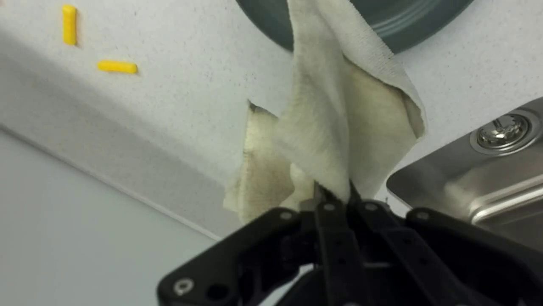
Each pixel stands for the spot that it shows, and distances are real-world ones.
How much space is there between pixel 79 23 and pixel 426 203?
0.646 meters

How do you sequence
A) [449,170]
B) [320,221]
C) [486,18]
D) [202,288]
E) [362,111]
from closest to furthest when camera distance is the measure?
[202,288]
[320,221]
[362,111]
[486,18]
[449,170]

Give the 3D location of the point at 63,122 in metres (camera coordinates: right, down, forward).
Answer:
(-0.314, -0.047, 0.467)

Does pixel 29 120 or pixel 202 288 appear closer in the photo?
pixel 202 288

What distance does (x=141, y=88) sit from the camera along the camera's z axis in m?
0.449

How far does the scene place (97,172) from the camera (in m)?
0.468

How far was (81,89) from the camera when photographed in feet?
1.526

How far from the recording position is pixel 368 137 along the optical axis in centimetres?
17.8

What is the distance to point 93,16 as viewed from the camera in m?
0.385

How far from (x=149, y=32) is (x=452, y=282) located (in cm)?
41.0

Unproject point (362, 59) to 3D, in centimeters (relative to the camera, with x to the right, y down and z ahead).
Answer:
(4.8, -5.0, 16.5)

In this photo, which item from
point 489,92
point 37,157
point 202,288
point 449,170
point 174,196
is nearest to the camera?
point 202,288

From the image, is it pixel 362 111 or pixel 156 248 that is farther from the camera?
pixel 156 248

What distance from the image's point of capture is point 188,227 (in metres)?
0.522

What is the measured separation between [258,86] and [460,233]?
341 millimetres

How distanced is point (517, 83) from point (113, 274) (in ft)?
1.856

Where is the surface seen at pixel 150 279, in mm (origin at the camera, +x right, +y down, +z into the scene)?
(-181, 186, 462)

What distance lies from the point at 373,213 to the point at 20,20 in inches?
19.77

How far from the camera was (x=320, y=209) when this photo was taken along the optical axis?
126 millimetres

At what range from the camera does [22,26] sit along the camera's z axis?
41.0cm

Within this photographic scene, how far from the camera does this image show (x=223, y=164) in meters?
0.534

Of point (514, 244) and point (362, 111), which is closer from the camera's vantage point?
point (514, 244)

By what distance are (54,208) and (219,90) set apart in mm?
276
